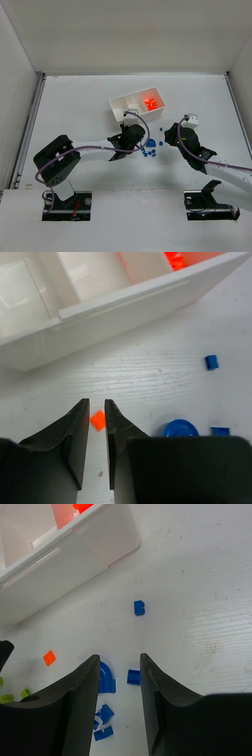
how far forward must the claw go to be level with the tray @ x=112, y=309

2.0 inches ahead.

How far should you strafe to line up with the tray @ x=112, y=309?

Best guess: 0.4 inches to the right.

